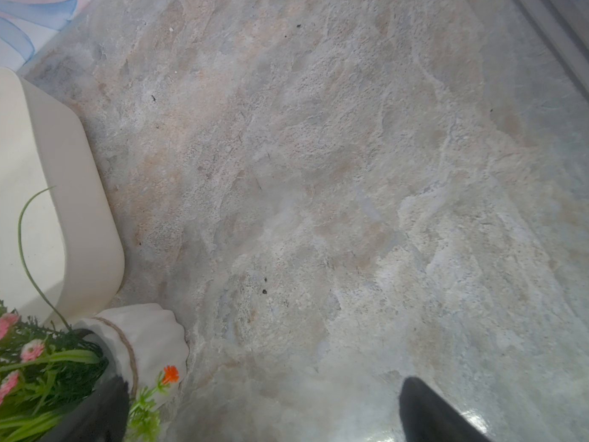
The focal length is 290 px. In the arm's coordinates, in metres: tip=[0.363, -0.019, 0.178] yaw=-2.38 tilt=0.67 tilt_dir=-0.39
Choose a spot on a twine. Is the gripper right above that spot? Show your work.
Twine: pixel (134, 369)
Where the gripper would land: (329, 318)
Offset right in the picture ≈ -0.144 m
Offset up in the picture ≈ -0.034 m
Picture right, in the arm's axes = (cos(yaw), sin(yaw)) = (cos(-2.38), sin(-2.38)) = (-0.724, -0.690)
Picture up, in the arm's axes = (-sin(yaw), cos(yaw)) = (0.690, -0.724)
Move = offset right × picture right + offset up × picture up = -0.144 × (-0.724, -0.690) + (-0.034) × (0.690, -0.724) = (0.081, 0.124) m
Target = tip + move = (0.363, -0.019) + (0.081, 0.124) = (0.444, 0.105) m
Distance to move = √(0.081² + 0.124²) = 0.148 m
Lined up (within 0.02 m)? 0.148 ≥ 0.02, so no
